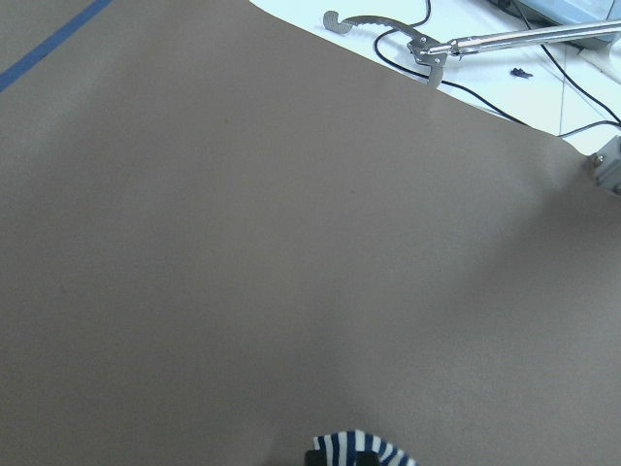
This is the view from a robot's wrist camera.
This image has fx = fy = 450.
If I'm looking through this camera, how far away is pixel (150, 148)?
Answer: Maybe 25.8 centimetres.
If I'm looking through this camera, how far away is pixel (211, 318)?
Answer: Maybe 21.5 centimetres.
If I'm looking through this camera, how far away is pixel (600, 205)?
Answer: Maybe 31.6 centimetres.
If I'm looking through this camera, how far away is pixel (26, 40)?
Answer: Maybe 28.0 centimetres.
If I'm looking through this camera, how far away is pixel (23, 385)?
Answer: Maybe 18.4 centimetres.
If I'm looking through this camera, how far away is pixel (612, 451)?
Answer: Maybe 22.5 centimetres.
